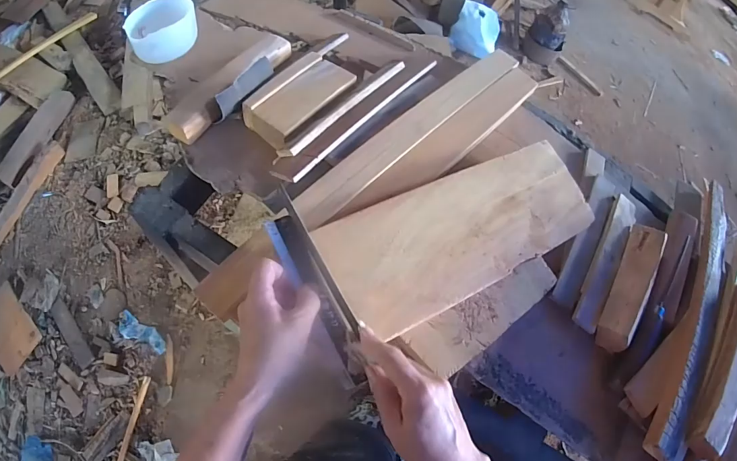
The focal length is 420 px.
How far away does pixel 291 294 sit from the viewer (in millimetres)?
395

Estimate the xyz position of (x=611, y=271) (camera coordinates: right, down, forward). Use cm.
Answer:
(31.8, 4.4, 47.5)

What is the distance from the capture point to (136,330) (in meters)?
1.048

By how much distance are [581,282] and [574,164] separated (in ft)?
0.707

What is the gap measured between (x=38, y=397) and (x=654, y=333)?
1.513 metres

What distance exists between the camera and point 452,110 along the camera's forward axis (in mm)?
560

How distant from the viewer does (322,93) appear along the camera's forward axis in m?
0.535

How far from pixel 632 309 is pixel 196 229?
21.57 inches

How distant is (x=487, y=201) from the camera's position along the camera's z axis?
1.612 ft

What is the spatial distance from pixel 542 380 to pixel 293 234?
329 millimetres

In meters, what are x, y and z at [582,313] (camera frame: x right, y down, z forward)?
(0.260, 0.093, 0.446)

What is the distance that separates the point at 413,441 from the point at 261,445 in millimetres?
804

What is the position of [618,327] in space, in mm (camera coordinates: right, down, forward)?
(295, 104, 414)

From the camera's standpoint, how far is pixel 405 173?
49.2 centimetres

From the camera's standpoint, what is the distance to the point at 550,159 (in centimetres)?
54.4

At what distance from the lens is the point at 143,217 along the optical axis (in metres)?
0.487

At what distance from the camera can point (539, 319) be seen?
464 millimetres

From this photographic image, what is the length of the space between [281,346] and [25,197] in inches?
56.87
